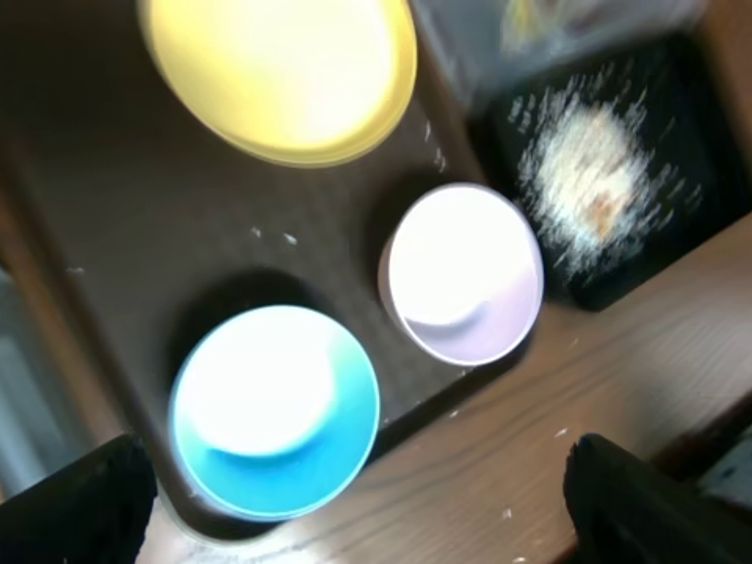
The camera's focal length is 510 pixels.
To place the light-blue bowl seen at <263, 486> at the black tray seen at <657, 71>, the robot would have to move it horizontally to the right in the image.
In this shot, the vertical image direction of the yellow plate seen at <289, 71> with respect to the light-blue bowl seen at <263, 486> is up.
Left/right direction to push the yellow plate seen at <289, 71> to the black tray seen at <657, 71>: right.
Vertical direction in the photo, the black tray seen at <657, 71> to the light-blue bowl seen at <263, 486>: down.
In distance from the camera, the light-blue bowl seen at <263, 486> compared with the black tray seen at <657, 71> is closer.
